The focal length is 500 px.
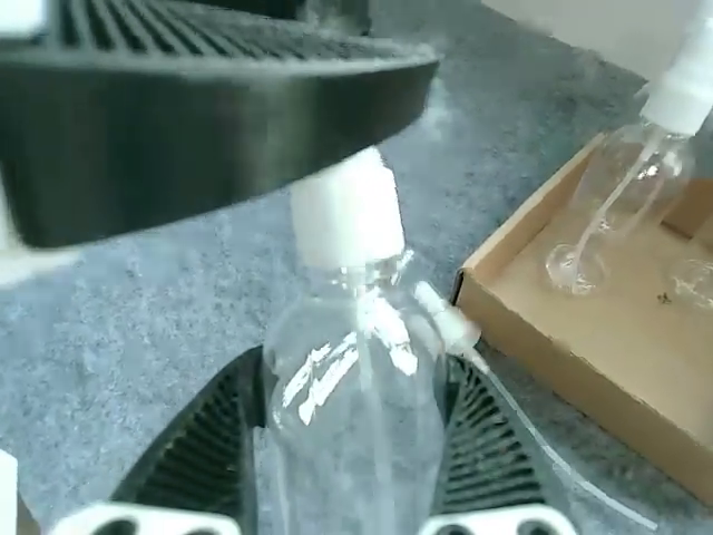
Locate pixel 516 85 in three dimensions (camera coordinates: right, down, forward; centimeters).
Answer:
(12.0, -14.9, 41.1)

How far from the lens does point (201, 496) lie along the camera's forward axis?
77mm

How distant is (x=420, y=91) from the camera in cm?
11.3

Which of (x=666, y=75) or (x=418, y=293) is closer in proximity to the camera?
(x=666, y=75)

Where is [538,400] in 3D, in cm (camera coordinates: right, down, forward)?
(8.1, 6.3, 24.1)

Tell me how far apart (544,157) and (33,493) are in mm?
347

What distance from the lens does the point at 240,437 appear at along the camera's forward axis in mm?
91

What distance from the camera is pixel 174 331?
10.17 inches

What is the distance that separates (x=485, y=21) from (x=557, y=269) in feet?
0.972

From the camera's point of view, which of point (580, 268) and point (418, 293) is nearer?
point (418, 293)

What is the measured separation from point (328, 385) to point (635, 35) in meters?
0.439

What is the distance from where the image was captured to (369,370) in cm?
10.3

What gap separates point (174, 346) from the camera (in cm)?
25.3

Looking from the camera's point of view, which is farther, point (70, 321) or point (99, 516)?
point (70, 321)

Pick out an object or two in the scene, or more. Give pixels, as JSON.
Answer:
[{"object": "clear bottle", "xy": [359, 447]}]

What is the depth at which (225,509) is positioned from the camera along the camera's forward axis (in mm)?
76

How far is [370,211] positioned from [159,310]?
0.200 metres

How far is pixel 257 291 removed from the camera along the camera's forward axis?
0.906 feet
